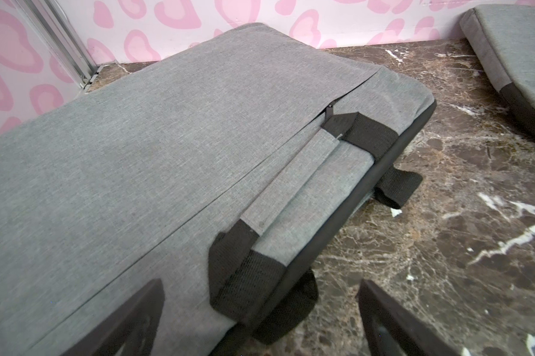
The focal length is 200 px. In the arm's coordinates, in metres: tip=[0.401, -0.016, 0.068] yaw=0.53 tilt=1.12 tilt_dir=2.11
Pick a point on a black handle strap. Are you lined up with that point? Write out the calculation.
Black handle strap: pixel (243, 274)
Spot straight below the gripper: (261, 297)
Offset right in the picture ≈ -0.010 m
Offset up in the picture ≈ 0.012 m
Picture right, in the arm's axes = (cos(yaw), sin(yaw)) = (cos(0.53), sin(0.53)) = (0.863, 0.506)
Picture up, in the arm's axes = (-sin(yaw), cos(yaw)) = (-0.506, 0.863)
Move = offset right × picture right + offset up × picture up = -0.010 × (0.863, 0.506) + 0.012 × (-0.506, 0.863) = (-0.015, 0.005) m
New position = tip + move = (0.401, -0.016) + (-0.015, 0.005) = (0.386, -0.011) m
Distance to move = √((-0.015)² + 0.005²) = 0.016 m
Lined up (within 0.02 m)? 0.016 < 0.02, so yes
